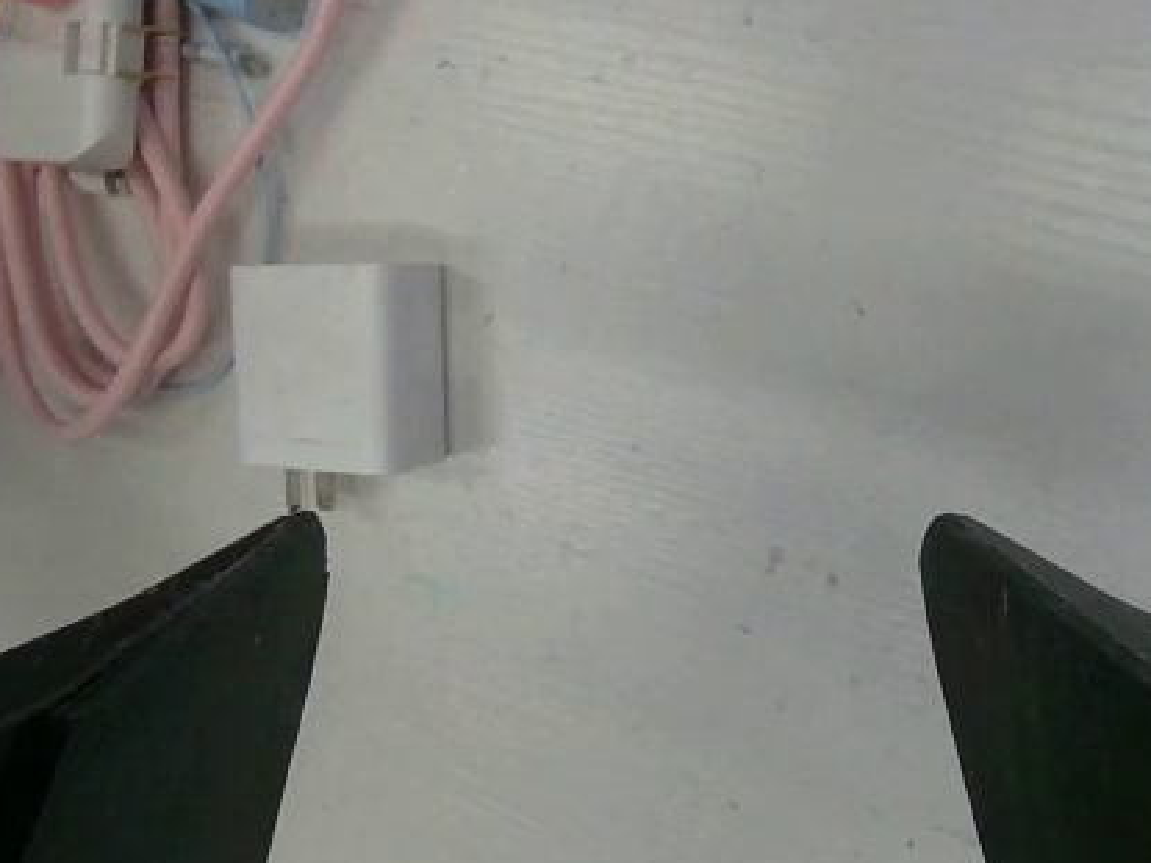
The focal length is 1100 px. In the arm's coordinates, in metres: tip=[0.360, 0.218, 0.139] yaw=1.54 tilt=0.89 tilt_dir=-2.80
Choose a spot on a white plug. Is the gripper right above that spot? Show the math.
White plug: at (339, 367)
Where the gripper would land: (840, 456)
Offset right in the picture: about -0.124 m
Offset up in the picture: about 0.020 m
Picture right, in the arm's axes = (cos(yaw), sin(yaw)) = (cos(1.54), sin(1.54)) = (0.031, 1.000)
Picture up, in the arm's axes = (-sin(yaw), cos(yaw)) = (-1.000, 0.031)
Move = offset right * picture right + offset up * picture up = -0.124 * (0.031, 1.000) + 0.020 * (-1.000, 0.031) = (-0.024, -0.123) m
New position = tip + move = (0.360, 0.218) + (-0.024, -0.123) = (0.336, 0.095) m
Length of the move = sqrt((-0.024)^2 + (-0.123)^2) = 0.125 m
Lined up (within 0.02 m)? 0.125 >= 0.02, so no
